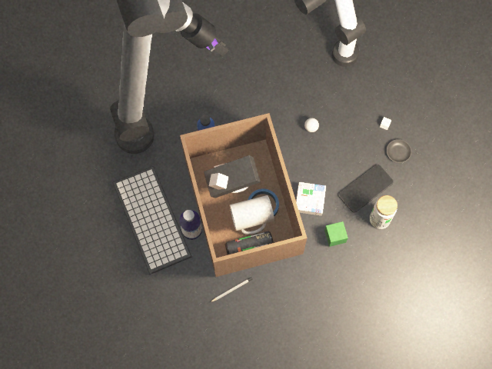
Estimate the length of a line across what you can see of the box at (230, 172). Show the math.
Real span ≈ 8.1 cm
Opposite edges: (227, 163), (236, 190)
Apparent span = √((236 - 227)² + (190 - 163)²) = 28 px
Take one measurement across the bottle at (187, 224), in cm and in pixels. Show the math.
Real span ≈ 5.6 cm
Opposite edges: (180, 226), (200, 222)
Apparent span = √((200 - 180)² + (226 - 222)²) = 20 px
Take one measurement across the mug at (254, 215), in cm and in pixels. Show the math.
Real span ≈ 11.5 cm
Opposite edges: (233, 221), (272, 211)
Apparent span = √((272 - 233)² + (221 - 211)²) = 40 px
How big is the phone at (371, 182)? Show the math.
Real span ≈ 15.7 cm
Opposite edges: (345, 203), (386, 172)
Apparent span = √((386 - 345)² + (203 - 172)²) = 51 px
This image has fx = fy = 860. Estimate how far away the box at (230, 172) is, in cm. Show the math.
Distance = focal length × real span / apparent span = 860 × 8.1 / 28 = 248.8 cm
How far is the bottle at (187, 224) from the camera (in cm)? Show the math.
Distance = focal length × real span / apparent span = 860 × 5.6 / 20 = 240.8 cm
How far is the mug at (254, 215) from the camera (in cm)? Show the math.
Distance = focal length × real span / apparent span = 860 × 11.5 / 40 = 247.2 cm
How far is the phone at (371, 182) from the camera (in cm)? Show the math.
Distance = focal length × real span / apparent span = 860 × 15.7 / 51 = 264.7 cm
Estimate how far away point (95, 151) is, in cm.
258.7
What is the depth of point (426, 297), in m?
2.438
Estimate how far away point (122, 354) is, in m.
2.389
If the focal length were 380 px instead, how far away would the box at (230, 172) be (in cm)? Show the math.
Distance = focal length × real span / apparent span = 380 × 8.1 / 28 = 109.9 cm
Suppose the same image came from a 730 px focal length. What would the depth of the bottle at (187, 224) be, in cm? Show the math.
Distance = focal length × real span / apparent span = 730 × 5.6 / 20 = 204.4 cm
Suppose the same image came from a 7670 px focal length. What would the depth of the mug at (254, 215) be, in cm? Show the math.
Distance = focal length × real span / apparent span = 7670 × 11.5 / 40 = 2205.1 cm
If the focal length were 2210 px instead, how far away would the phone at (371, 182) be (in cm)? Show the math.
Distance = focal length × real span / apparent span = 2210 × 15.7 / 51 = 680.3 cm
